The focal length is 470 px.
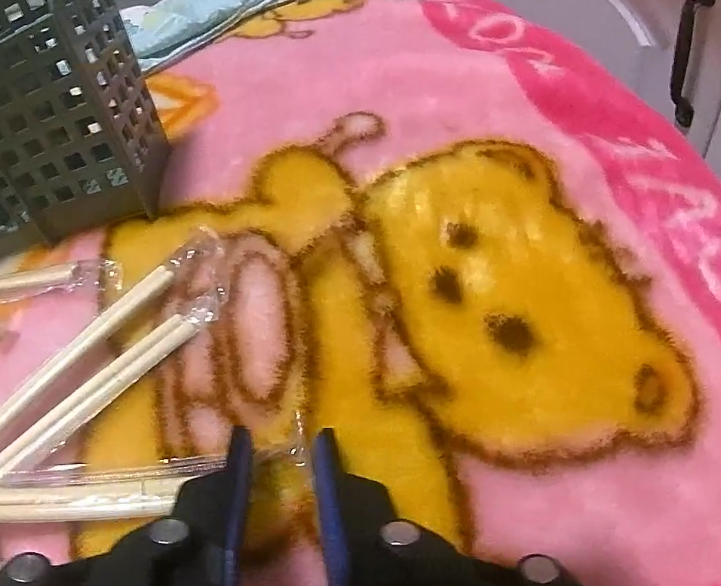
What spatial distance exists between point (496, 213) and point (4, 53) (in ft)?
0.65

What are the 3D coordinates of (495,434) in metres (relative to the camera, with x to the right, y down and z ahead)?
(0.038, 0.038, 0.120)

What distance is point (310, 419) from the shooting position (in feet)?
0.42

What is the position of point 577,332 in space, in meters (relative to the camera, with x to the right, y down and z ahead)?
(0.071, 0.011, 0.138)

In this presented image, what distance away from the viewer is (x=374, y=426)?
12.6 cm

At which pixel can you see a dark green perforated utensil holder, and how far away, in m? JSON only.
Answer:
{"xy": [1, 136], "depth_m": 0.142}

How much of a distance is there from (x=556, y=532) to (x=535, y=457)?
0.072ft

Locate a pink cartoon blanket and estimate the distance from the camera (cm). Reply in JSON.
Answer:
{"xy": [551, 136], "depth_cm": 20.2}

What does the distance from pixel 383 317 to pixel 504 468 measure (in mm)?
61

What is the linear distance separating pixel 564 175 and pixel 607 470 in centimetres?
12.6

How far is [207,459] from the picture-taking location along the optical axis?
12.2 cm

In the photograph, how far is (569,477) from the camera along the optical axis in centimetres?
11.0

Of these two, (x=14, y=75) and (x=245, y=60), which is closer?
(x=14, y=75)

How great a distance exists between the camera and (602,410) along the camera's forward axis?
0.12 meters

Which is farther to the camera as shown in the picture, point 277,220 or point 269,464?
point 277,220

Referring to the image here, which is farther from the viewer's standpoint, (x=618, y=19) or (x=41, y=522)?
(x=618, y=19)

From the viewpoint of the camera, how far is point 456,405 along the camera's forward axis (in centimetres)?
12.7

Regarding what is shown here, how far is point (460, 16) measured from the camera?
0.31 metres

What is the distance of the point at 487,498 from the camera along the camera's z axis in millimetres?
110
